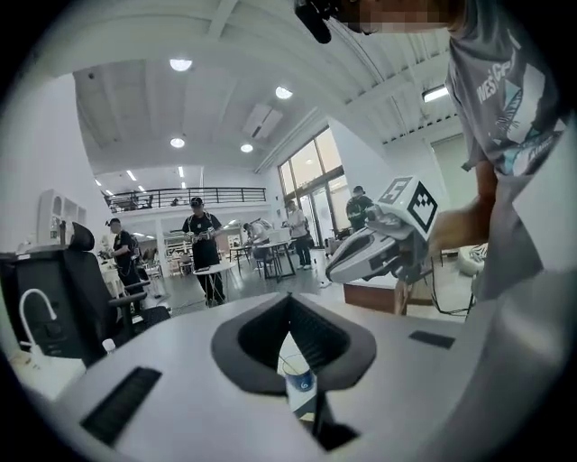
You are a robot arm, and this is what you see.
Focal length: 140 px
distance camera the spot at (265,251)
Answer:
Maybe 9.5 feet.
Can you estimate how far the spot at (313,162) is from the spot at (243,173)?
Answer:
roughly 11.8 feet
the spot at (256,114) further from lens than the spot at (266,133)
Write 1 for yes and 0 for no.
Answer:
0
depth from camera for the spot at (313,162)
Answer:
Somewhere near 16.7 feet.
